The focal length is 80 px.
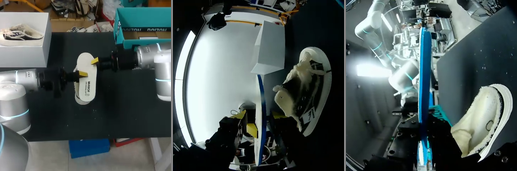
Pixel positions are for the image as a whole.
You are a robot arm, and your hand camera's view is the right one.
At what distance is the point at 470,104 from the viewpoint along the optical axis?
217 millimetres

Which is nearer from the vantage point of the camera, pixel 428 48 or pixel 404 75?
pixel 428 48

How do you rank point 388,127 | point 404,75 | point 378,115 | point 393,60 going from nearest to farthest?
point 404,75
point 393,60
point 378,115
point 388,127

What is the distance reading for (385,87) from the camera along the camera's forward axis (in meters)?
3.511

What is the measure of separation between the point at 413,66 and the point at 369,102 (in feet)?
10.296

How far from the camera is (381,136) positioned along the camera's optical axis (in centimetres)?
236.5

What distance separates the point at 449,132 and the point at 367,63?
3.130 metres

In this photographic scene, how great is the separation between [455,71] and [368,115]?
3.352 meters

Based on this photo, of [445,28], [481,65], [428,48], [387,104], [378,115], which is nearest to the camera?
[428,48]

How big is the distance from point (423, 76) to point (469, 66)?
0.199 m

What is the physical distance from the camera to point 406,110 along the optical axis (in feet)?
0.692

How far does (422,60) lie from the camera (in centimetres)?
6.4

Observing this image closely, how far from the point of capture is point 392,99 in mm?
4256

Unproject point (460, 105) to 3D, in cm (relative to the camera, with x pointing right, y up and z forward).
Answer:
(12.3, -8.3, 29.2)

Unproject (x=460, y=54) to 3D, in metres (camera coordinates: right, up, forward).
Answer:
(0.111, 0.117, 0.254)

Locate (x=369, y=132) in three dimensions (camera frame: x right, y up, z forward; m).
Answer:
(-2.493, -1.918, 1.812)

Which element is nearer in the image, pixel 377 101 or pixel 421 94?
pixel 421 94

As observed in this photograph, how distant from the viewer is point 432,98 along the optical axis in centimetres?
146.2

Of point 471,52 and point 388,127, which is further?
point 388,127

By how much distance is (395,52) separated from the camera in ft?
1.811

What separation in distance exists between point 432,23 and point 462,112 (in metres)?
2.869

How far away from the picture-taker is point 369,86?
7.339ft

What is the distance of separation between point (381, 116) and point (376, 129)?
723 mm
